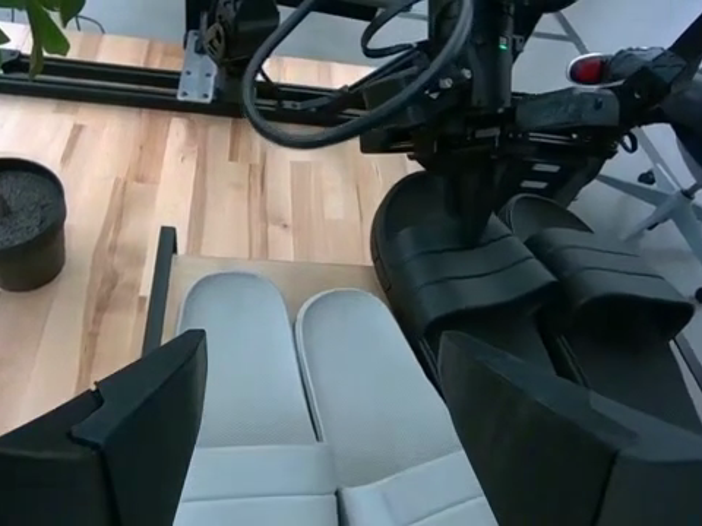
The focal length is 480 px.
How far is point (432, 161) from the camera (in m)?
0.35
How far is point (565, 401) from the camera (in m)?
0.07
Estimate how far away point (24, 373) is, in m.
0.46
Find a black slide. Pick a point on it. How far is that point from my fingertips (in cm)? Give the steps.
Where the fingertips would meet: pixel (325, 350), depth ≈ 11.0 cm
Black slide: pixel (549, 291), depth ≈ 35.7 cm
Ahead = object depth - fingertip depth = 35.7 - 11.0 = 24.7 cm
Right of the fingertips ≈ 19.3 cm
Down from the fingertips ≈ -0.1 cm
Distance = √(ahead² + right² + down²) = √(24.7² + 19.3² + (-0.1)²) = 31.3 cm
